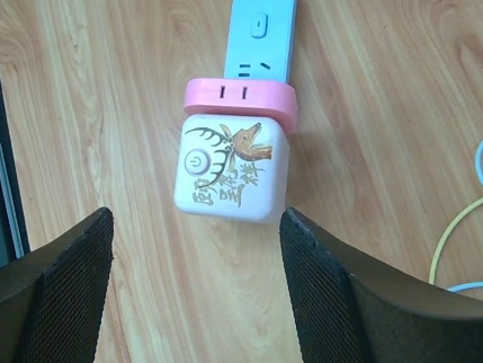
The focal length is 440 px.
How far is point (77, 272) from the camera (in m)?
0.106
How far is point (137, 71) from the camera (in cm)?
35.6
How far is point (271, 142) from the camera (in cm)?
23.1
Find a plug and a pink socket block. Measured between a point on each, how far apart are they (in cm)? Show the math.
Plug: pixel (261, 34), depth ≈ 30.0 cm
Pink socket block: pixel (208, 96), depth ≈ 24.5 cm
Gap across the image ≈ 6.4 cm
Depth gap = 30.0 − 24.5 = 5.5 cm
Total distance = √(gap across the image² + depth gap²) = √(6.4² + 5.5²) = 8.4 cm
